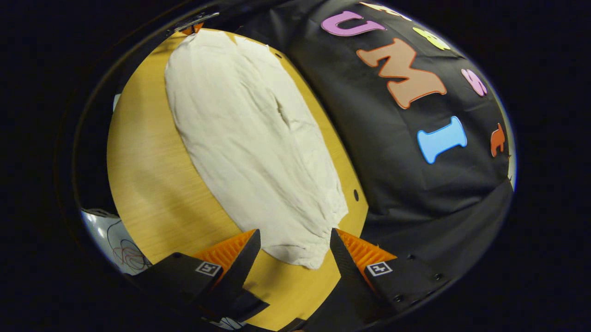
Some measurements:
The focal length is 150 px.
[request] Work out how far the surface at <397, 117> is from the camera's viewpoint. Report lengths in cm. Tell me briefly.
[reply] It's about 53.1 cm away.
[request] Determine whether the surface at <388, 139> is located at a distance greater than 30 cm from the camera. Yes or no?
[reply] yes
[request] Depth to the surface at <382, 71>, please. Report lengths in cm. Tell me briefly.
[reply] Approximately 47.4 cm.
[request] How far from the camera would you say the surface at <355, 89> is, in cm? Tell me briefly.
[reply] It's about 59.6 cm away.
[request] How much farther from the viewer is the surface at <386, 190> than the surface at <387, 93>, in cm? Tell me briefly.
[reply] It's 15.7 cm farther away.
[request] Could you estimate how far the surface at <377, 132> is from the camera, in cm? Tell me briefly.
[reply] Approximately 60.5 cm.
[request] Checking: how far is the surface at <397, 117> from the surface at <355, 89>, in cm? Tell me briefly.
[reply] Estimated: 25.9 cm.
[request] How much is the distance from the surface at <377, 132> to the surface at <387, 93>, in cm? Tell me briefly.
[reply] Just about 23.1 cm.
